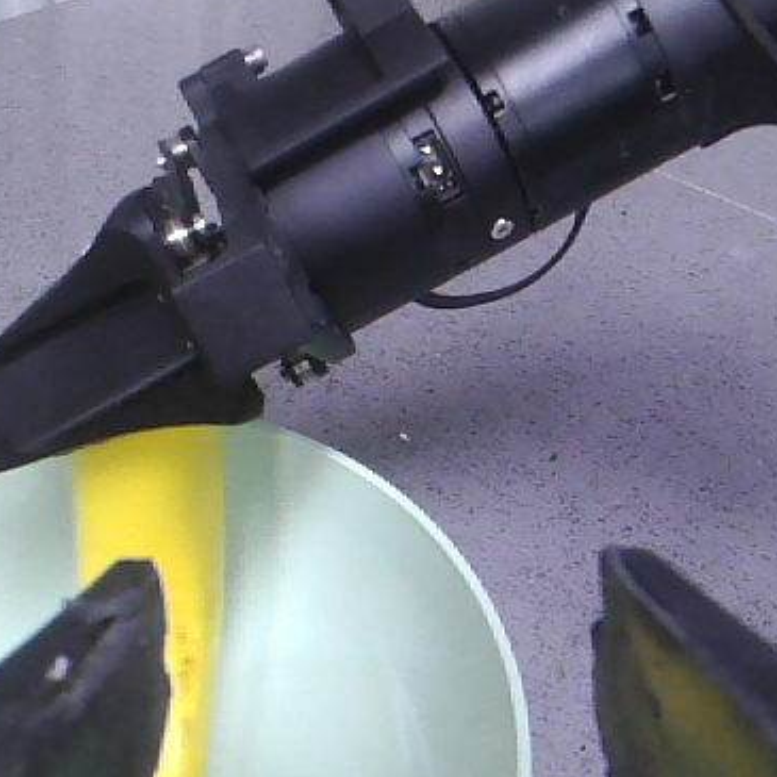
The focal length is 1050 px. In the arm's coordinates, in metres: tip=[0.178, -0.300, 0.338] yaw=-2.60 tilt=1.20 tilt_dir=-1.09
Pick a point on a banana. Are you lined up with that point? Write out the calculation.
Banana: pixel (156, 528)
Spot straight below the gripper: below the image
Offset right in the image: about -0.036 m
Offset up in the image: about 0.123 m
Image right, in the arm's axes = (cos(yaw), sin(yaw)) = (cos(-2.60), sin(-2.60)) = (-0.857, -0.516)
Image up, in the arm's axes = (-sin(yaw), cos(yaw)) = (0.516, -0.857)
Move = offset right * image right + offset up * image up = -0.036 * (-0.857, -0.516) + 0.123 * (0.516, -0.857) = (0.094, -0.087) m
Goal = tip + move = (0.178, -0.300) + (0.094, -0.087) = (0.272, -0.387) m
Length of the move = sqrt(0.094^2 + (-0.087)^2) = 0.128 m
Lined up (within 0.02 m)? 0.128 >= 0.02, so no
